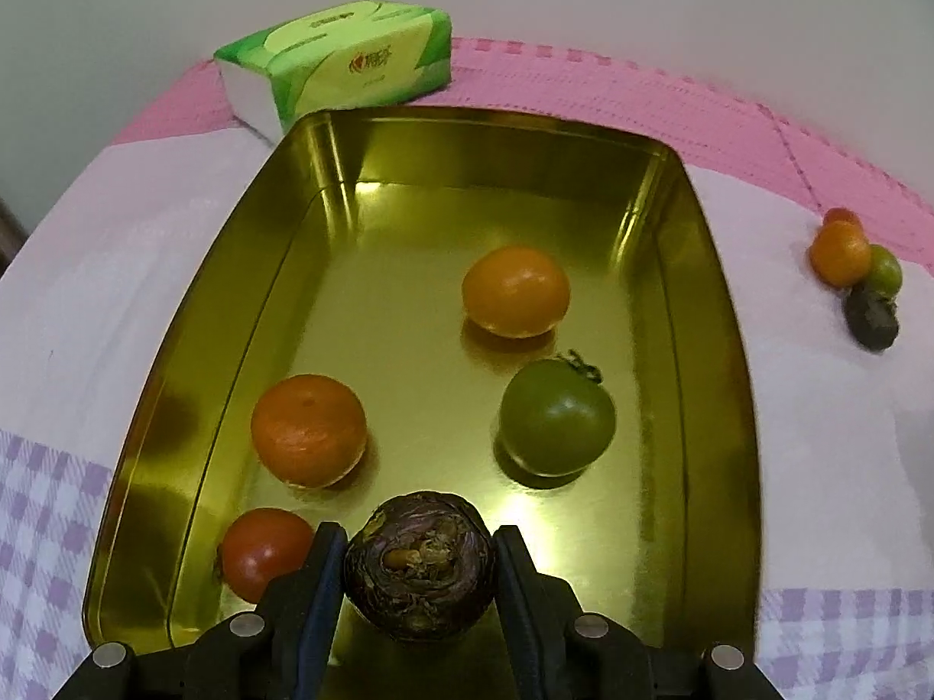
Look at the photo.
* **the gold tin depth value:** 20.0 cm
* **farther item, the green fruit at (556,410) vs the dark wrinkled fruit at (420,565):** the green fruit
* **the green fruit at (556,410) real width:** 3.6 cm
